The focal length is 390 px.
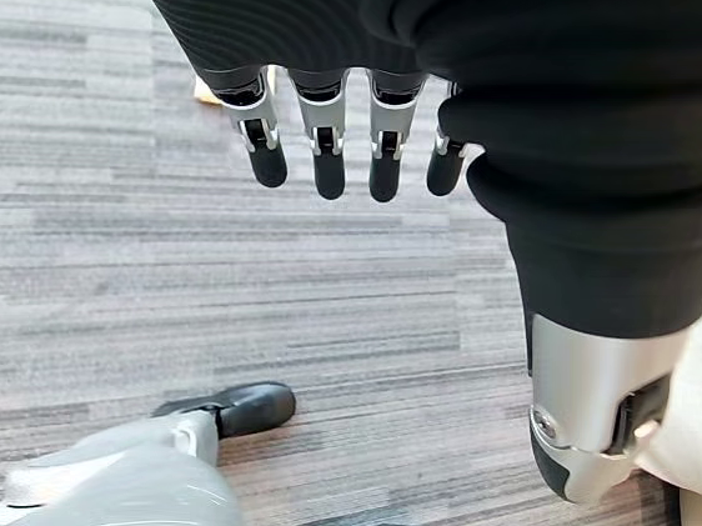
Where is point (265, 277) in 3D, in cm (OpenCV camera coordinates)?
(-12.6, 2.2, 58.7)

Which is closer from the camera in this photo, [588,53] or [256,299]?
[588,53]

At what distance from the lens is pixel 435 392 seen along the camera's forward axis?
62.7 cm

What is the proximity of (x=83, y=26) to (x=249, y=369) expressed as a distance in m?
0.547

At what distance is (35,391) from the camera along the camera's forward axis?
499mm

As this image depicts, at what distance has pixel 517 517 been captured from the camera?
63.1cm

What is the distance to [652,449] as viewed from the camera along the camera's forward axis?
53.3cm

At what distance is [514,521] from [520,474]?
74 millimetres

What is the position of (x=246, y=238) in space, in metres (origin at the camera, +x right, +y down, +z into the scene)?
(-0.154, -0.038, 0.589)

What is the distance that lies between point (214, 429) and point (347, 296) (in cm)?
25.8

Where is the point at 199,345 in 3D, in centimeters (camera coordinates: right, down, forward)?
(-21.1, 11.5, 55.1)

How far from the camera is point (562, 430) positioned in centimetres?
7.6

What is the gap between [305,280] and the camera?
1.972 ft

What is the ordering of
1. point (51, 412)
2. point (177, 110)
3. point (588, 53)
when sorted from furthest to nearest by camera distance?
point (177, 110) > point (51, 412) > point (588, 53)

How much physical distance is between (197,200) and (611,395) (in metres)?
0.591

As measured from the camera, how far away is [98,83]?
57.2 cm

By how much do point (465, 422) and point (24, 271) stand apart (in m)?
0.666

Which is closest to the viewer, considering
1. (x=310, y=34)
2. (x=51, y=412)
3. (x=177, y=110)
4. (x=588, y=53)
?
(x=588, y=53)

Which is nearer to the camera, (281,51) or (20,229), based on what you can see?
(281,51)

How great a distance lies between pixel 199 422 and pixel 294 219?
311 millimetres

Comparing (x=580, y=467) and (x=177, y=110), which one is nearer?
(x=580, y=467)

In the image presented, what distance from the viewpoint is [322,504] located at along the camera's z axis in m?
0.561

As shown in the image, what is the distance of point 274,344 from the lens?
57.6 cm
